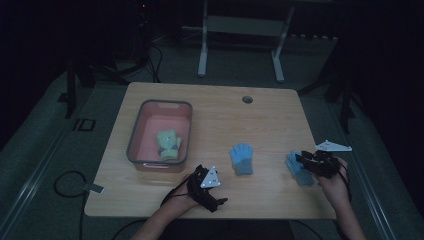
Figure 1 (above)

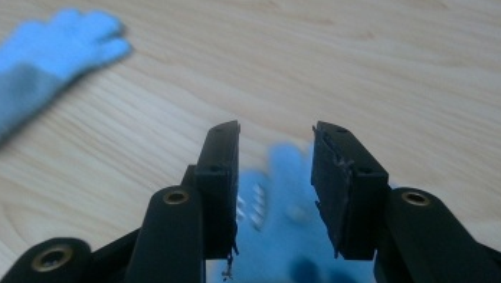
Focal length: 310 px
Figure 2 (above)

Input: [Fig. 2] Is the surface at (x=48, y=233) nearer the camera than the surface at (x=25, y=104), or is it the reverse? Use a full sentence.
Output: Checking the surface at (x=48, y=233) against the surface at (x=25, y=104), the one with less depth is the surface at (x=48, y=233).
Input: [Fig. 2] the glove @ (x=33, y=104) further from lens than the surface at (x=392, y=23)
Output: No
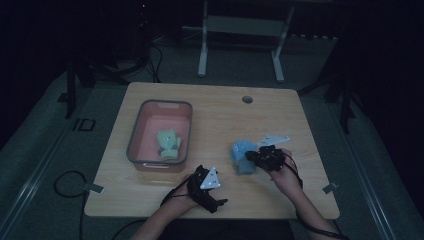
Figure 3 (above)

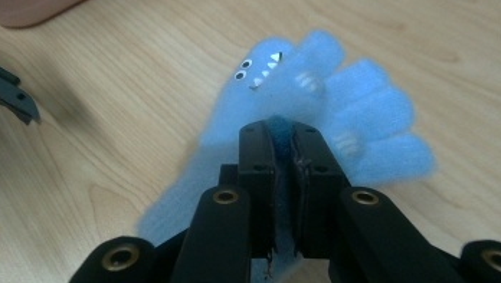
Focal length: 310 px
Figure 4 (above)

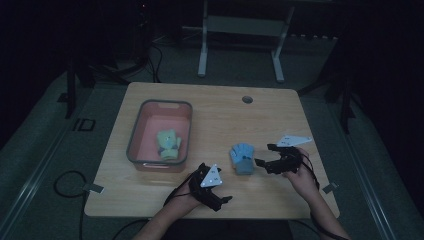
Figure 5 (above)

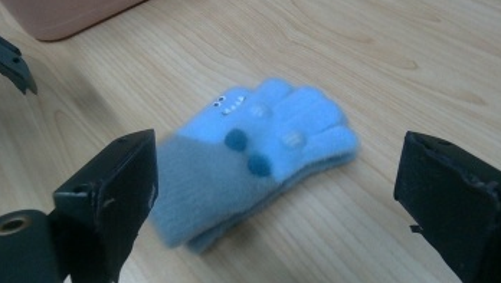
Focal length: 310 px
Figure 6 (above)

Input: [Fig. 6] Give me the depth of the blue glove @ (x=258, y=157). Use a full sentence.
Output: From where the picture was taken, the blue glove @ (x=258, y=157) is about 17.0 cm away.
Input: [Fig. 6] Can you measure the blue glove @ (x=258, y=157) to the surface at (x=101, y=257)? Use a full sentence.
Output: The blue glove @ (x=258, y=157) and the surface at (x=101, y=257) are 11.0 cm apart.
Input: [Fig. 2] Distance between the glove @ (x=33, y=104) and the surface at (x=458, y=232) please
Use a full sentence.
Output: The distance from the glove @ (x=33, y=104) to the surface at (x=458, y=232) is 22.1 cm.
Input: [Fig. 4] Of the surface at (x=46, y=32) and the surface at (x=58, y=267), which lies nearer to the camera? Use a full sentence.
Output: The surface at (x=46, y=32) and the surface at (x=58, y=267) differ in depth, and the closer of them is the surface at (x=58, y=267).
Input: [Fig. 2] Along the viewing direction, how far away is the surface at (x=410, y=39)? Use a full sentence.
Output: The depth of the surface at (x=410, y=39) is 23.8 cm.
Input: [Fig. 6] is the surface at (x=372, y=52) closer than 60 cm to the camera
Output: Yes
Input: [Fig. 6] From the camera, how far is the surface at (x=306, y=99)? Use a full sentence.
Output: From the look of it, the surface at (x=306, y=99) is 20.2 cm from the camera.
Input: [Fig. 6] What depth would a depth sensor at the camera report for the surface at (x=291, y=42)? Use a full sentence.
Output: The camera depth at the surface at (x=291, y=42) is 25.9 cm.
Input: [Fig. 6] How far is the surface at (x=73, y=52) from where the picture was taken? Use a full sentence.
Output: The depth of the surface at (x=73, y=52) is 26.6 cm.
